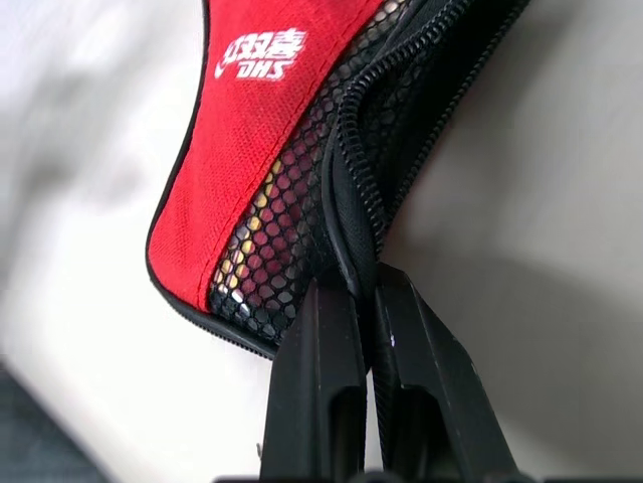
### camera to pixel (223, 46) distance pls
[mm] Answer in a sentence.
I'd say 140 mm.

### camera to pixel (538, 103) distance pls
[mm] Answer in a sentence.
I'd say 98 mm.

### camera to pixel (253, 32) distance pls
[mm] Answer in a sentence.
I'd say 132 mm.

### camera to pixel (391, 76) distance pls
[mm] Answer in a sentence.
I'd say 92 mm.

### camera to pixel (344, 320) distance pls
[mm] Answer in a sentence.
I'd say 71 mm.

### camera to pixel (451, 165) distance pls
[mm] Answer in a sentence.
I'd say 106 mm.

